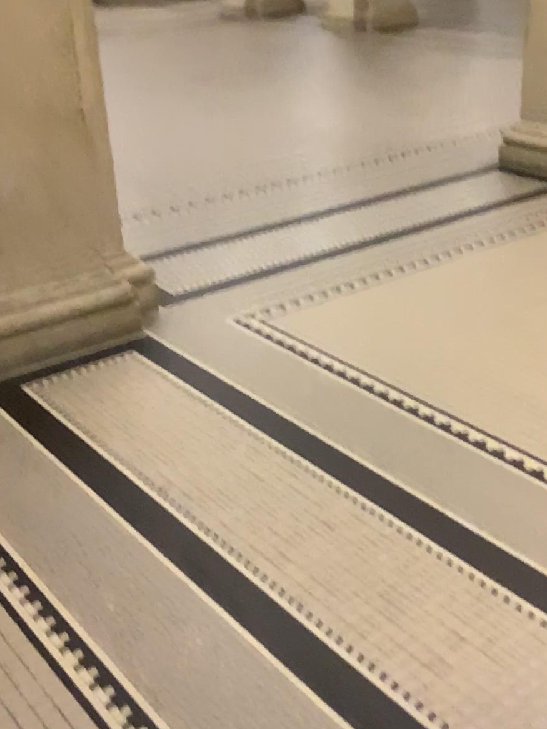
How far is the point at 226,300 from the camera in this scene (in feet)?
14.6

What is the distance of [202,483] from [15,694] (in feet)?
3.07

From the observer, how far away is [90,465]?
10.6ft

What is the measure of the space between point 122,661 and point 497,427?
152 centimetres

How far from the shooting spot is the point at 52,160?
386 cm

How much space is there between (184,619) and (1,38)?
7.31 ft

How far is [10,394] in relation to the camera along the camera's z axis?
3.74 meters

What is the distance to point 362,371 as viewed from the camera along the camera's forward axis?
3745 millimetres

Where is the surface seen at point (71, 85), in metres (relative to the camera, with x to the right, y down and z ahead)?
(-0.78, -1.08, 3.83)

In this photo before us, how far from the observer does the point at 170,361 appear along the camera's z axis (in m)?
3.92

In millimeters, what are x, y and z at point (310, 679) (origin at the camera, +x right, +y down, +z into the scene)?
(87, 727, 2301)

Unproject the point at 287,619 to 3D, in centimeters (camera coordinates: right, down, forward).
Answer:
(4, 64, 250)

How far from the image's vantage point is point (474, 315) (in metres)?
4.17

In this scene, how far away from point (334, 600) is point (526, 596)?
49cm

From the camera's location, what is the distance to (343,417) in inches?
135

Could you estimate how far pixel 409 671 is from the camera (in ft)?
7.55
